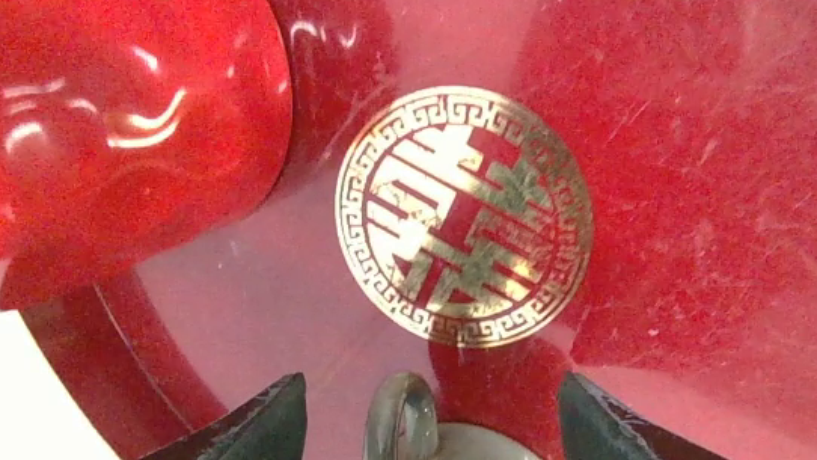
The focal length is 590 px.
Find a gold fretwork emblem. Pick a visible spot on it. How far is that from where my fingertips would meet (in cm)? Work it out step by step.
Where the fingertips would meet: at (431, 384), depth ≈ 14.9 cm
Gold fretwork emblem: at (466, 207), depth ≈ 15.2 cm
Forward = object depth − fingertip depth = 15.2 − 14.9 = 0.3 cm
Right of the fingertips ≈ 0.9 cm
Down from the fingertips ≈ -4.5 cm
Straight-line distance = √(forward² + right² + down²) = √(0.3² + 0.9² + (-4.5)²) = 4.6 cm
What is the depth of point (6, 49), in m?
0.090
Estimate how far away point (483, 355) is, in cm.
17.0
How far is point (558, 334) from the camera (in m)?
0.159
